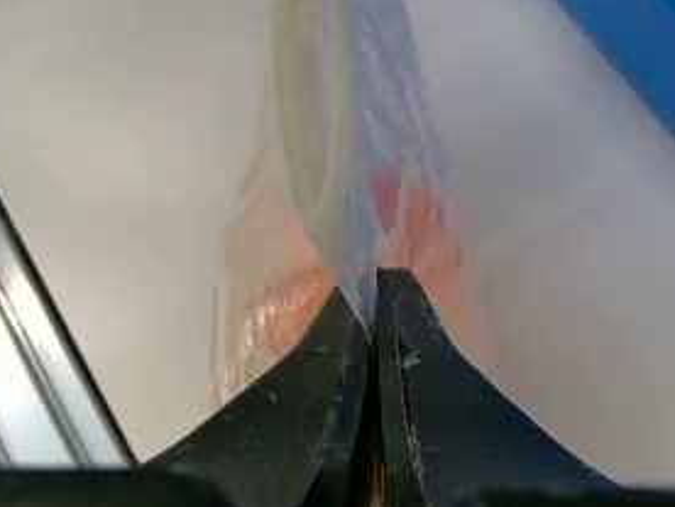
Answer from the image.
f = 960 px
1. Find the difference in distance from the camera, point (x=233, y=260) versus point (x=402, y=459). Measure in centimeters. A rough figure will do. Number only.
37
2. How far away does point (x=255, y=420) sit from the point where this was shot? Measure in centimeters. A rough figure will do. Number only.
9
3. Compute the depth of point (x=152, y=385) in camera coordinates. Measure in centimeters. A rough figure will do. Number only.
44
